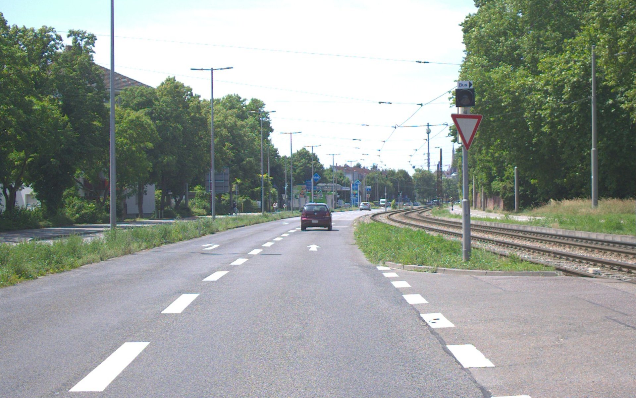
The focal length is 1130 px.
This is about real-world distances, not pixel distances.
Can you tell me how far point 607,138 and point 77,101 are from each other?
3631 cm

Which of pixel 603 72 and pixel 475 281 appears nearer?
pixel 475 281

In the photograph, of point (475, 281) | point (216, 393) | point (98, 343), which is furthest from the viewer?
point (475, 281)

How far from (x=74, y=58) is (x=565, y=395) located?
243ft

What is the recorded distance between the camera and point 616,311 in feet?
45.8

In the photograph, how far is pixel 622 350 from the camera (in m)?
10.6

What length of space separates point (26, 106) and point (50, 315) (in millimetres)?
49106

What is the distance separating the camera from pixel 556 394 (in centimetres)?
844

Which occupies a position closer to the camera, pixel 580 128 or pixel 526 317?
pixel 526 317

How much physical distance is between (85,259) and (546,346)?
17785mm

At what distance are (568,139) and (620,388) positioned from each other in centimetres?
7188

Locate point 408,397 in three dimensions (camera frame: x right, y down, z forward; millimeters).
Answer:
(703, 1520, 8592)

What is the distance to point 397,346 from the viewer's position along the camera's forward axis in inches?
461

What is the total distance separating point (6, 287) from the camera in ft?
64.5

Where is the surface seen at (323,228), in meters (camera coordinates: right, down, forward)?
(0.38, 1.74, 59.69)

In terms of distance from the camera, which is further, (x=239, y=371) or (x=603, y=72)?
(x=603, y=72)

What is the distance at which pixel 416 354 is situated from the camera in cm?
1094

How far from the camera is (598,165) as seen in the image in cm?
7741

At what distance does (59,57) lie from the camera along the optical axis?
7765 centimetres

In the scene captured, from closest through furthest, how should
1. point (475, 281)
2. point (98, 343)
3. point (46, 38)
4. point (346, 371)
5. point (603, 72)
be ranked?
point (346, 371) < point (98, 343) < point (475, 281) < point (603, 72) < point (46, 38)

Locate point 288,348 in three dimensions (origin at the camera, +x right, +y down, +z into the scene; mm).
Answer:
(-279, 1540, 11498)

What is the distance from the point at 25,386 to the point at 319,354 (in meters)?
2.95

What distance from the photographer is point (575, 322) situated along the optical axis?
42.4 ft
